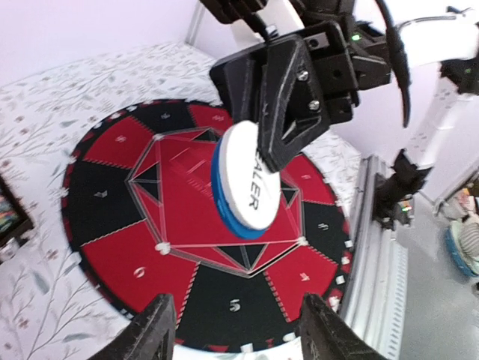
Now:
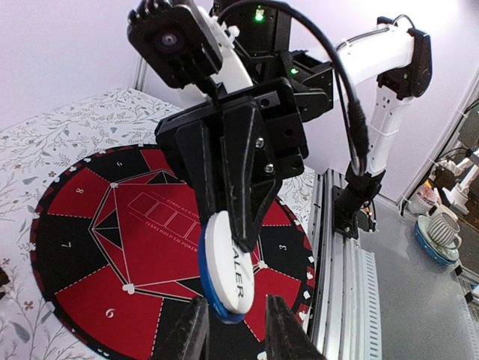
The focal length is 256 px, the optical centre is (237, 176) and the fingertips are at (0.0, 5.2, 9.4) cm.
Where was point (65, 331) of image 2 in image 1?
[88, 286]
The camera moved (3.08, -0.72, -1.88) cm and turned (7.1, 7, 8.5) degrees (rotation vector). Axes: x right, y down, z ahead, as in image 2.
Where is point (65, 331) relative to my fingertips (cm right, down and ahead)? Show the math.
Match in image 1: (88, 286)
Lens distortion: too large to triangulate
Depth by eye ~ 20.6 cm
Right of the camera ~ -19.4 cm
Down from the camera ~ 17.4 cm
From the fingertips = (right, down, depth) - fingertips = (-19.4, 17.4, 20.6) - (0.0, 5.2, 9.4) = (-19.4, 12.2, 11.2) cm
Is that point where the fingertips would close? no
